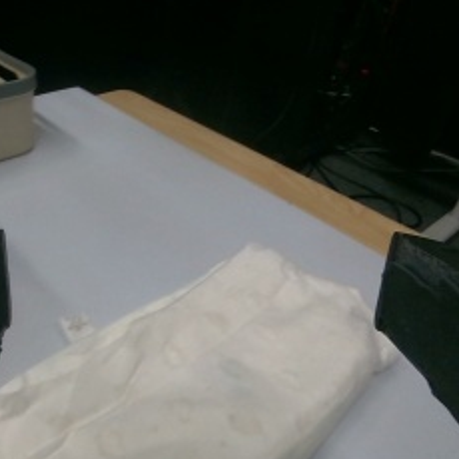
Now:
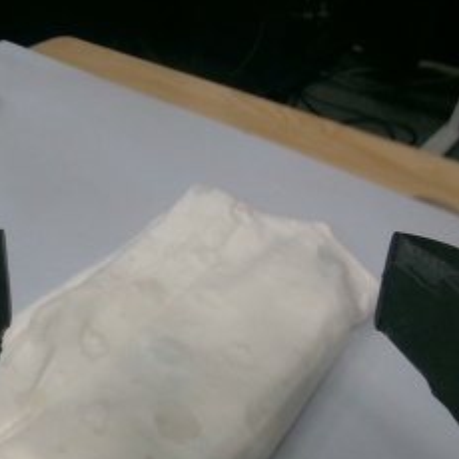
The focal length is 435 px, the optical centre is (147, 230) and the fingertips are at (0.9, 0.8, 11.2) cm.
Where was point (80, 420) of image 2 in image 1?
[168, 410]
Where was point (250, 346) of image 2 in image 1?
[297, 374]
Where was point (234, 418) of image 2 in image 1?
[287, 423]
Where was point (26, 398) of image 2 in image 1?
[122, 390]
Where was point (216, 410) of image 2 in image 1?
[274, 415]
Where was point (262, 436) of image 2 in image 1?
[307, 440]
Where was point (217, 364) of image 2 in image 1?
[272, 383]
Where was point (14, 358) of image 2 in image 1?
[112, 358]
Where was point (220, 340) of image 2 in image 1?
[274, 366]
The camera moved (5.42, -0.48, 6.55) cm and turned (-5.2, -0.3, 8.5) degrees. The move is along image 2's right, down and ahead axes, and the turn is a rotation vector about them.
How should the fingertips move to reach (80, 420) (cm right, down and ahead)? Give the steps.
Match in image 1: (168, 410)
Lens distortion: small
Corrected for the turn = (168, 410) rotated by (5.2, 0.3, -8.5) degrees = (192, 360)
Shift in x = 192 − 80 = 112 px
Pixels from centre = 192 − 147 = 45 px
Depth = (focal length × move right − pixels from centre × move ahead) / shift = (435 × 5.42 − 45 × 6.55) / 112 = (2357.7 − 294.75) / 112 = 2062.95 / 112 = 18.4 cm
Right of the camera = (x − centre x) × depth / focal length = (80 − 147) × 18.4 / 435 = -2.8 cm
Down from the camera = (y − centre y) × depth / focal length = (420 − 230) × 18.4 / 435 = 8.0 cm
From the fingertips = (right, down, depth) − fingertips = (-2.8, 8.0, 18.4) − (0.9, 0.8, 11.2) = (-3.7, 7.2, 7.2) cm
If I closed now, would that point be between the fingertips? no
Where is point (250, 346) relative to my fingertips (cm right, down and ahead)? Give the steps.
Match in image 1: (297, 374)
Lens distortion: small
Corrected for the turn = (297, 374) rotated by (5.2, 0.3, -8.5) degrees = (312, 309)
Shift in x = 312 − 250 = 62 px
Pixels from centre = 312 − 147 = 165 px
Depth = (focal length × move right − pixels from centre × move ahead) / shift = (435 × 5.42 − 165 × 6.55) / 62 = (2357.7 − 1080.75) / 62 = 1276.95 / 62 = 20.6 cm
Right of the camera = (x − centre x) × depth / focal length = (250 − 147) × 20.6 / 435 = 4.9 cm
Down from the camera = (y − centre y) × depth / focal length = (346 − 230) × 20.6 / 435 = 5.5 cm
From the fingertips = (right, down, depth) − fingertips = (4.9, 5.5, 20.6) − (0.9, 0.8, 11.2) = (4.0, 4.7, 9.4) cm
If I closed now, would that point be between the fingertips? no
